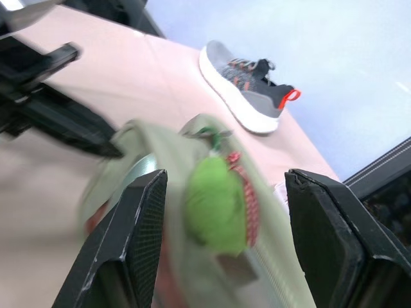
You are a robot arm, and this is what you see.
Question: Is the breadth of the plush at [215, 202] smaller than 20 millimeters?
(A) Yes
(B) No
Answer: B

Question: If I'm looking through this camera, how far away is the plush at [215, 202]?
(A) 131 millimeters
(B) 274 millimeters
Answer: A

